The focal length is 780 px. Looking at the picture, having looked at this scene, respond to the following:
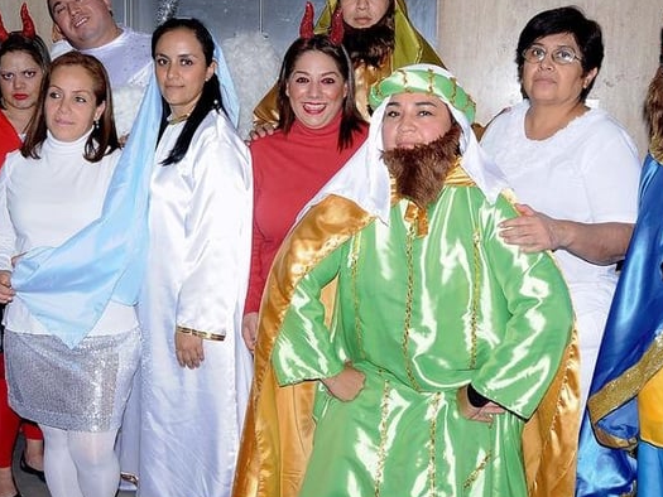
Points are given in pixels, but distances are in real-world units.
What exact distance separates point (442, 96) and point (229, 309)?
3.53ft

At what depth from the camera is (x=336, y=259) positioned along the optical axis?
2.40 m

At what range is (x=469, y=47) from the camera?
499 centimetres

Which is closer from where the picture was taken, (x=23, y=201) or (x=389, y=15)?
(x=23, y=201)

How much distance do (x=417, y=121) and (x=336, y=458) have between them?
1.05 metres

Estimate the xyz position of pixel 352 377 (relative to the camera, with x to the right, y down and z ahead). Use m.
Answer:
(0.06, 0.40, 2.42)

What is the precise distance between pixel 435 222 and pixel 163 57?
1250 millimetres

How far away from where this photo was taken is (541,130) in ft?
9.06

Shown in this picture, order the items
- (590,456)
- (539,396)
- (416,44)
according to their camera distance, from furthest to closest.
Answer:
(416,44), (590,456), (539,396)

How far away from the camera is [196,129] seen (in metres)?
2.88

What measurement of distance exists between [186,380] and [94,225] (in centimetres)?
68

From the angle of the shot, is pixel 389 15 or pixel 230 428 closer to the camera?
pixel 230 428

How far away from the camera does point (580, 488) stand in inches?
106

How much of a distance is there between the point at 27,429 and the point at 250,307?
5.37ft

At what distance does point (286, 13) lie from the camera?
541cm

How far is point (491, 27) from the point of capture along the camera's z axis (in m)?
4.93

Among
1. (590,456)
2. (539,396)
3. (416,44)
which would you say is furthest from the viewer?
(416,44)

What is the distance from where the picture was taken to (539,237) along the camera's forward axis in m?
2.24

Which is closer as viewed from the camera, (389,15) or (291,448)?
(291,448)

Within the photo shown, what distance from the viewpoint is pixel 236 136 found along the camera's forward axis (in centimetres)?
293

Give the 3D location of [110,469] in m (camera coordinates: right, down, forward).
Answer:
(-0.81, 0.81, 2.87)

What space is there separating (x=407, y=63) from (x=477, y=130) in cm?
48

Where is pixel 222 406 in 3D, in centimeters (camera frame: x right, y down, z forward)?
(-40, 59, 291)
